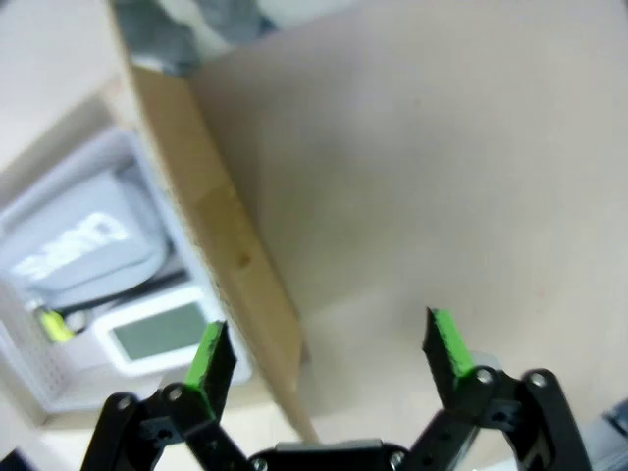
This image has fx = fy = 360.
Query: I'm wondering how far point <484, 107> is from point <503, 420>. [cm] A rough figure will do.
Result: 27
Query: Which is further off, point <484, 107> or point <503, 420>?
Result: point <484, 107>
Query: How much distance separates the camera from point <541, 359>? [cm] A rough figure will do.
Result: 35
Query: What's the z-distance of point <299, 30> from the camera? [cm] A rough figure will do.
Result: 27
Query: Give me the depth of point <213, 196>. [cm] A rough figure will do.
Result: 25
Query: Range to point <311, 28>? [cm] A rough figure will do.
Result: 26
